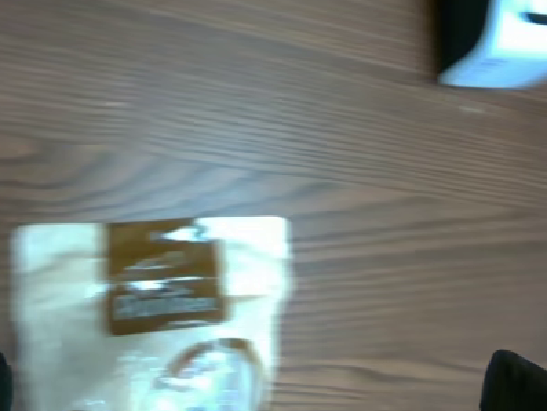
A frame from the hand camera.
Input: Is the tan Pantree snack pouch leftwards compared to the claw?
Output: Yes.
Input: how far is the tan Pantree snack pouch in front of gripper along the direction its pointing
Report lengths in centimetres.
Output: 12.9 cm.
